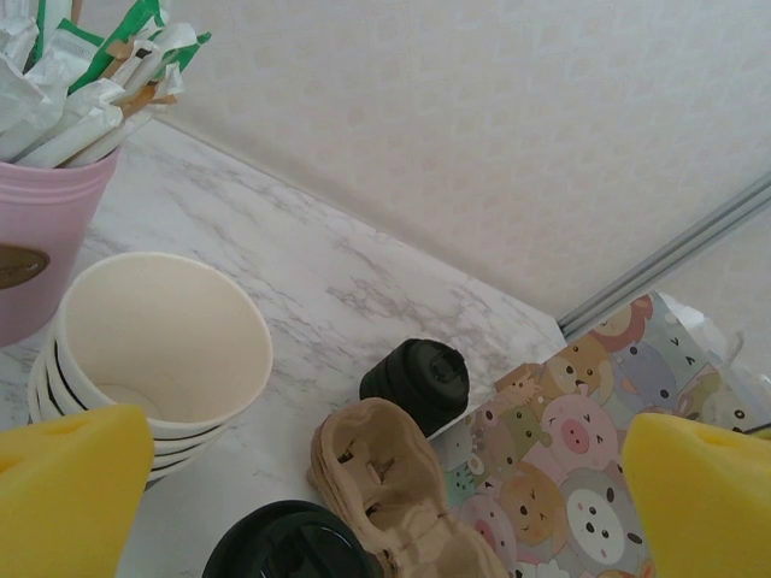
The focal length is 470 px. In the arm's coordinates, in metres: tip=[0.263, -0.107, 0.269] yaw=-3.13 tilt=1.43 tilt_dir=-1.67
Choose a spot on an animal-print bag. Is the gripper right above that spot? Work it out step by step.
Animal-print bag: pixel (566, 459)
Going straight down, the gripper lands: below the image
Error right in the image ≈ 0.268 m
Error up in the image ≈ 0.147 m
Image right, in the arm's axes = (cos(yaw), sin(yaw)) = (cos(-3.13), sin(-3.13)) = (-1.000, -0.012)
Image up, in the arm's axes = (-sin(yaw), cos(yaw)) = (0.012, -1.000)
Move = error right × image right + error up × image up = 0.268 × (-1.000, -0.012) + 0.147 × (0.012, -1.000) = (-0.266, -0.150) m
Target = tip + move = (0.263, -0.107) + (-0.266, -0.150) = (-0.003, -0.257) m
Distance to move = √((-0.266)² + (-0.150)²) = 0.305 m
Lined up (within 0.02 m)? 0.305 ≥ 0.02, so no
